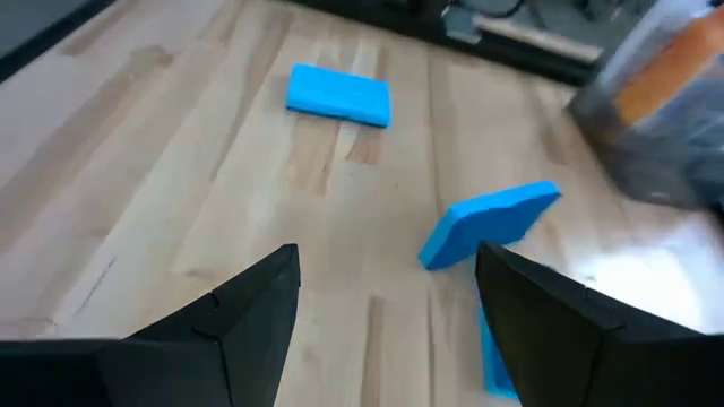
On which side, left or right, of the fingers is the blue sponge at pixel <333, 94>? left
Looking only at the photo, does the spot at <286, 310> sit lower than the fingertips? yes
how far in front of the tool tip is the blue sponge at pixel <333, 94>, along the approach 0.286 meters
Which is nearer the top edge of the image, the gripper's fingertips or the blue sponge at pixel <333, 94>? the blue sponge at pixel <333, 94>
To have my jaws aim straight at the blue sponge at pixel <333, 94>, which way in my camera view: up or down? up
